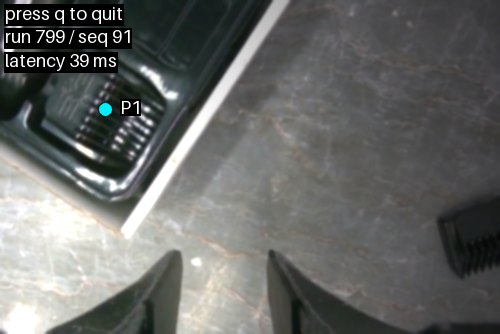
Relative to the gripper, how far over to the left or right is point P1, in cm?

Left 5.9 cm.

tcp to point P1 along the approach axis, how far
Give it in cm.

7.3 cm.

